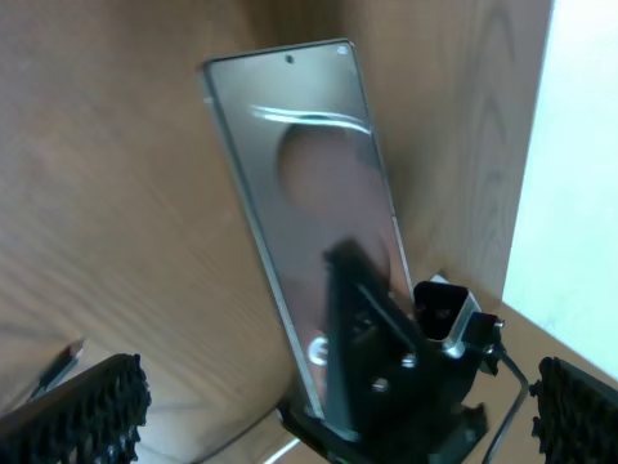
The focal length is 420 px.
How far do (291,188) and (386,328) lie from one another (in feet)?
0.257

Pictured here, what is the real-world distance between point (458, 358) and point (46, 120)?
0.242 meters

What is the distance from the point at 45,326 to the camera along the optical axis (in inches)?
10.54

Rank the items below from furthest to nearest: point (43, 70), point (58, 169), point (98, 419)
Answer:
point (58, 169)
point (43, 70)
point (98, 419)

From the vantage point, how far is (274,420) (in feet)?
1.822

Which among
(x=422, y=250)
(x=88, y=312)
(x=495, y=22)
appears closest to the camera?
(x=88, y=312)

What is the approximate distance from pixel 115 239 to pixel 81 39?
0.371 feet

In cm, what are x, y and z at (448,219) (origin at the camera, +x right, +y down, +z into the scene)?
(19.1, -1.7, 55.5)

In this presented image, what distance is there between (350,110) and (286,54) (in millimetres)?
38

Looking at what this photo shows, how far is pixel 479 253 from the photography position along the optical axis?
710 mm

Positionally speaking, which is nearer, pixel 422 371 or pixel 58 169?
pixel 422 371

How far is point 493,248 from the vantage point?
751 mm

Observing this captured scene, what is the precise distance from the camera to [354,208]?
0.624 ft

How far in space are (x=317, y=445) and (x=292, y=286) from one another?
0.084 metres

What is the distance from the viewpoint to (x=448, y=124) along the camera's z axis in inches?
16.63

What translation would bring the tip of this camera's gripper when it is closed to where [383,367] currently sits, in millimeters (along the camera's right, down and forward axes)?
(25, 27, 92)

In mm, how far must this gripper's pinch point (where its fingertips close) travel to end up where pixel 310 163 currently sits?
100

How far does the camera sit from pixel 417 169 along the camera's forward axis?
0.432 meters

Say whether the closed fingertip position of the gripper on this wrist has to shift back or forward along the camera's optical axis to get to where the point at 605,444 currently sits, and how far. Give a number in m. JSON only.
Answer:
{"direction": "back", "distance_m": 0.024}

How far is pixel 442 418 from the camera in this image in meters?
0.190

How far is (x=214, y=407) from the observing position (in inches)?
17.31

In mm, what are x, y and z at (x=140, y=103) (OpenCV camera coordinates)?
(-87, -67, 227)

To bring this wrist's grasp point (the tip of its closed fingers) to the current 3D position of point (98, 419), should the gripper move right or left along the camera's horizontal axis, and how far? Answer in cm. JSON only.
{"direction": "left", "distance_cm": 4.9}

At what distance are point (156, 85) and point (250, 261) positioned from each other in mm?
161

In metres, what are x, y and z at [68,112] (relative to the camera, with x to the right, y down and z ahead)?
(-0.113, -0.057, 0.210)

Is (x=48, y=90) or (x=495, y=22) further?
(x=495, y=22)

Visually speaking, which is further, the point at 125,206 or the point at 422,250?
the point at 422,250
